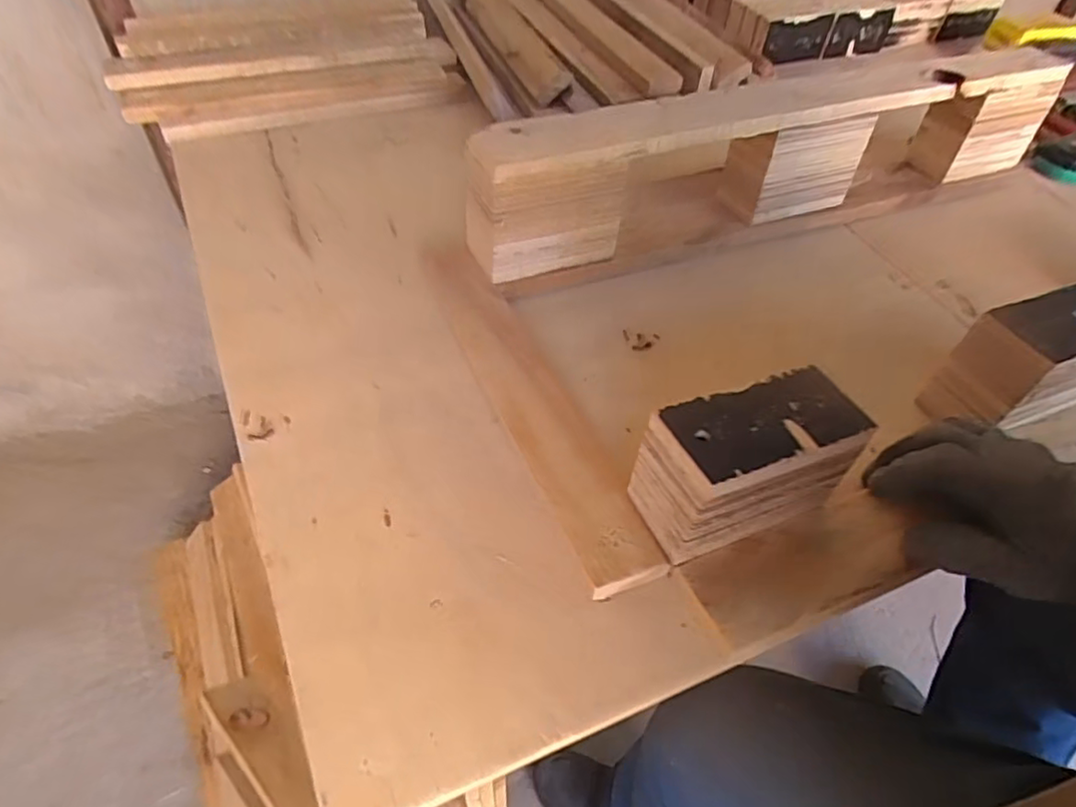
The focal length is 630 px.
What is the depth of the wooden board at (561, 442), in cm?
46.7
